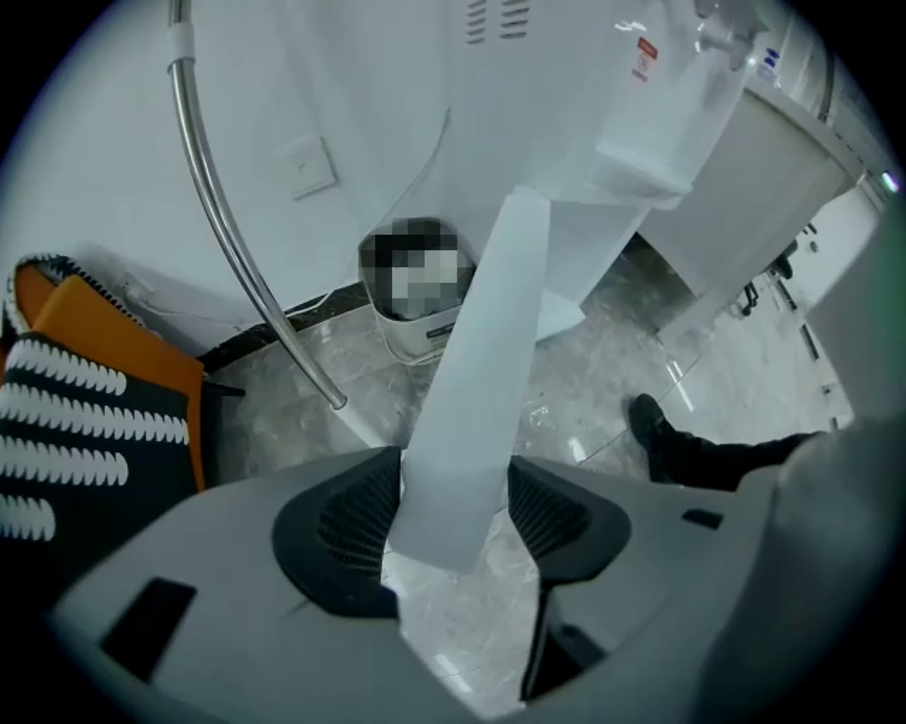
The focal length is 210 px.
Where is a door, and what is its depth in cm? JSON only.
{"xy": [474, 369], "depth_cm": 10.4}
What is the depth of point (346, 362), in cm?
51.7
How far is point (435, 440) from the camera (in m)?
0.096
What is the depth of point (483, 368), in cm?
10.4
